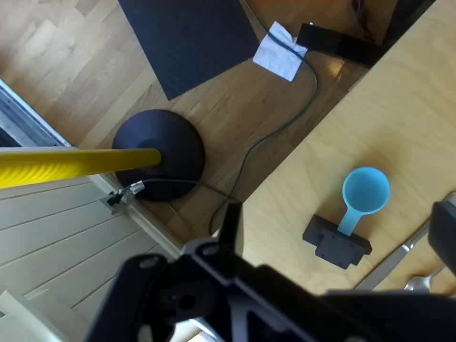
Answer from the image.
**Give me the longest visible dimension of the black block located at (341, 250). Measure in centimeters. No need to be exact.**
9 cm

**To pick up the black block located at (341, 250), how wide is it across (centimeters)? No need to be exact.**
5 cm

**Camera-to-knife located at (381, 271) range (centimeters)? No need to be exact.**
56 cm

